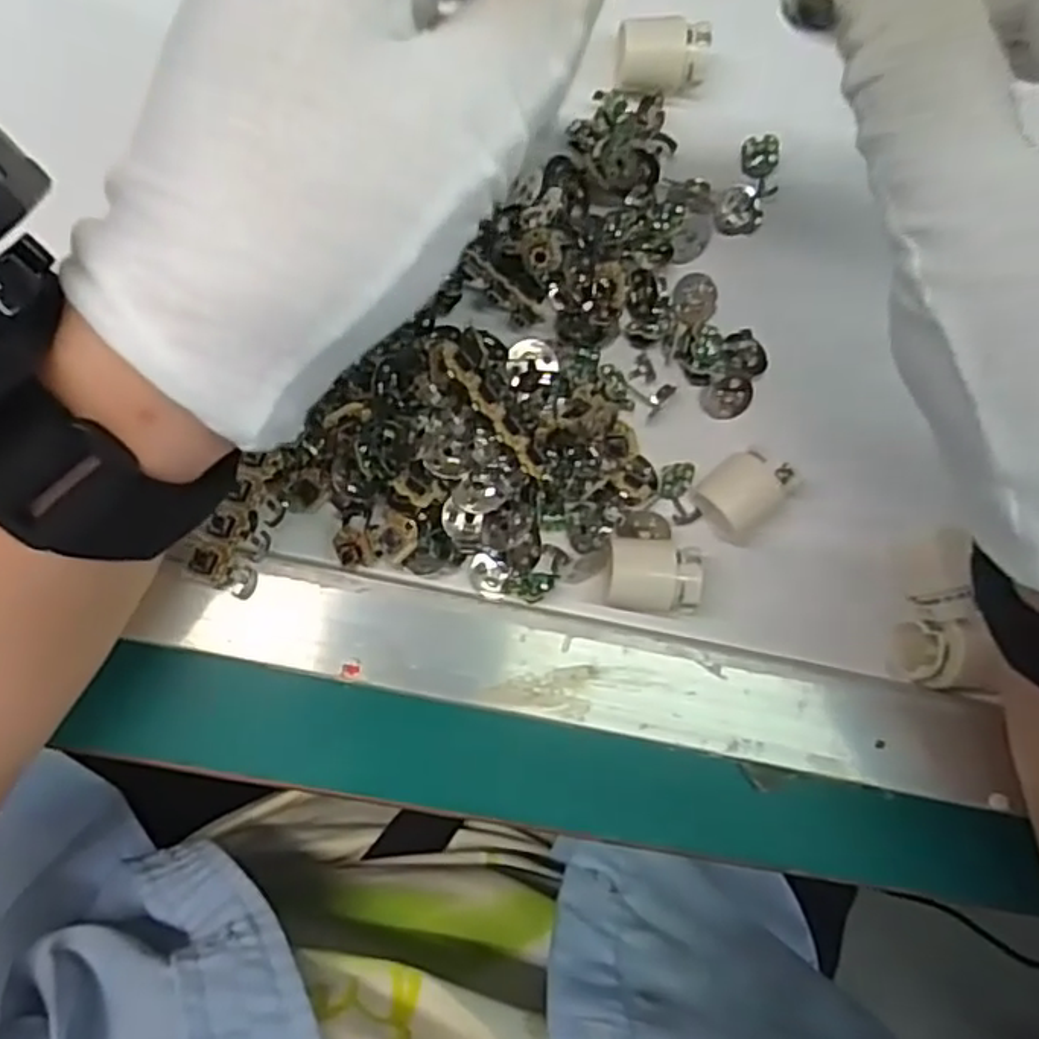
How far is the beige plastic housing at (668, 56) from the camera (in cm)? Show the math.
Edges: (615, 55), (707, 55)
True size: about 2.8 cm
Size in the image = 707 - 615 = 92 px
Focal length: about 860 px
Distance from the camera = focal length * true size / size in the image = 860 * 2.8 / 92 = 26.2 cm
